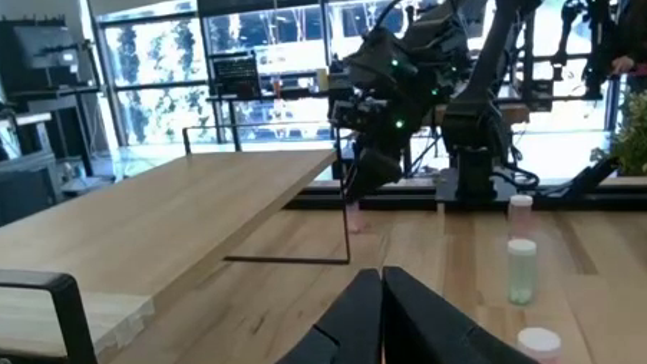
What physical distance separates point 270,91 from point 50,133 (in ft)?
6.132

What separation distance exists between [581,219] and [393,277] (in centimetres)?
65.9

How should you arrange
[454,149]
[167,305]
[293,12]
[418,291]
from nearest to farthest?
[418,291]
[167,305]
[454,149]
[293,12]

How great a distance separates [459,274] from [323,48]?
11.480ft

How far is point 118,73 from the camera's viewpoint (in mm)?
4361

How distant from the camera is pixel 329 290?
521 mm

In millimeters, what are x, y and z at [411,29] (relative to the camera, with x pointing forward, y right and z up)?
(620, 116, 201)

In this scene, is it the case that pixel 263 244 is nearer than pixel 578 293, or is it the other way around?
pixel 578 293

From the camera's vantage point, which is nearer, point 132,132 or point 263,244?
point 263,244

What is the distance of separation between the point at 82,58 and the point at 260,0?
1.720m

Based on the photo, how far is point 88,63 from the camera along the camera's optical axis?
167.48 inches

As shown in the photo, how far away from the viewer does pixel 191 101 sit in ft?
13.929

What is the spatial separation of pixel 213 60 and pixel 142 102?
2.870ft

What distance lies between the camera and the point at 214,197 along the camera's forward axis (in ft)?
1.284

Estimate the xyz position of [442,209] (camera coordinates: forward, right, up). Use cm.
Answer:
(74.3, 19.2, -4.5)

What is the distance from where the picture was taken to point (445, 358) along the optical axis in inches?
2.44

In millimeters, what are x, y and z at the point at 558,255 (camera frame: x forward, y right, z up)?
(552, 287, -90)

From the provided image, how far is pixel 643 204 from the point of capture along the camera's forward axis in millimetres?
665

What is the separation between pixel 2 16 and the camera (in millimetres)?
3756

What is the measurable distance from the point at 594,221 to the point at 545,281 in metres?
0.211

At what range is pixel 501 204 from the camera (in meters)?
0.709

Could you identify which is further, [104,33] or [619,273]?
[104,33]

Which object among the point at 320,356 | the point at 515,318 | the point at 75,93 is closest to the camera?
the point at 320,356
